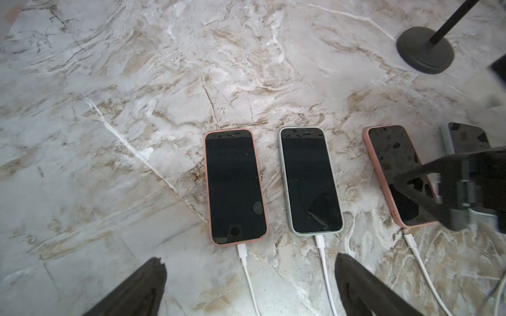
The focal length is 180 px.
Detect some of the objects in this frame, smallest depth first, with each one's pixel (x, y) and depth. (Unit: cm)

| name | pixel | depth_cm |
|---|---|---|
| white charging cable | [242, 249] | 22.1 |
| white charging cable | [319, 239] | 22.8 |
| pink smartphone | [236, 207] | 22.9 |
| white charging cable | [409, 238] | 24.1 |
| black round stand | [426, 50] | 35.5 |

